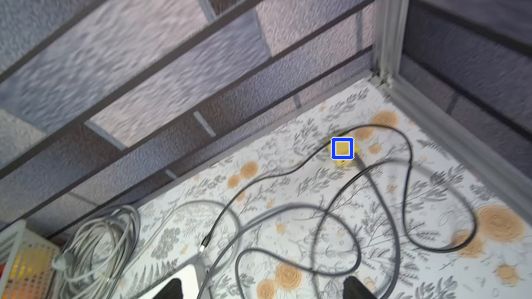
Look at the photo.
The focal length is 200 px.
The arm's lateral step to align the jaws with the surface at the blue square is 133 millimetres to the right.
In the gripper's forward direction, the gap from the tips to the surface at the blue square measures 254 millimetres.
